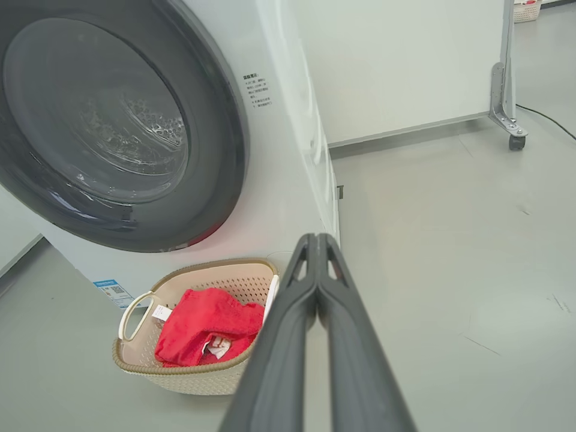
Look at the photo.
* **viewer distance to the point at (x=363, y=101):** 92.9 cm.
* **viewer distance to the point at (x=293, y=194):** 49.5 cm.
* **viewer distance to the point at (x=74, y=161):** 51.6 cm.
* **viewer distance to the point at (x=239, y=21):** 37.3 cm.
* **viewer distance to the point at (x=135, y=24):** 36.5 cm.
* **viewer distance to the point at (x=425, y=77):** 87.3 cm.
